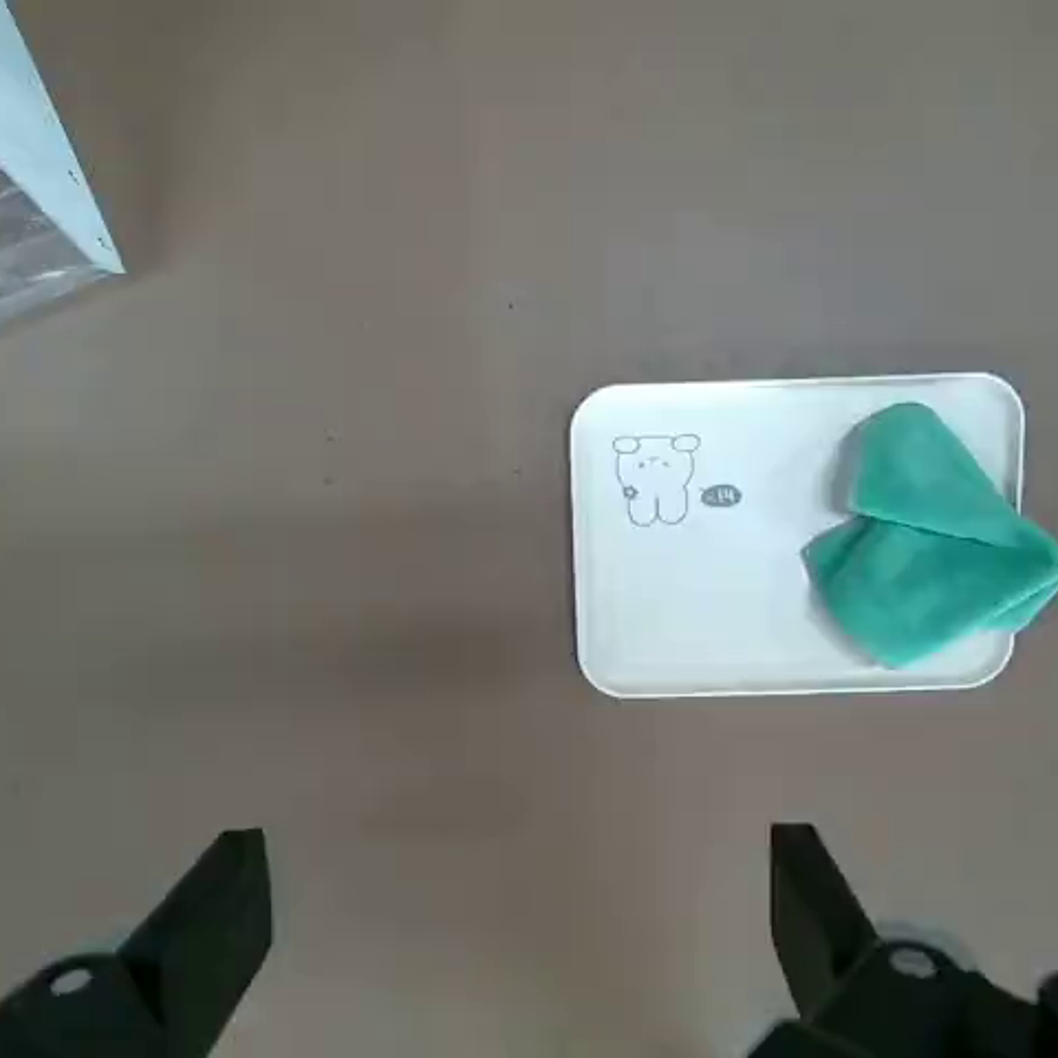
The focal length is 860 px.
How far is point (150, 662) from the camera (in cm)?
61.9
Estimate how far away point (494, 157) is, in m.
0.562
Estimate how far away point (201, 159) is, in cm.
56.6
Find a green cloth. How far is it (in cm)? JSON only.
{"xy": [937, 538], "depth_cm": 55.4}
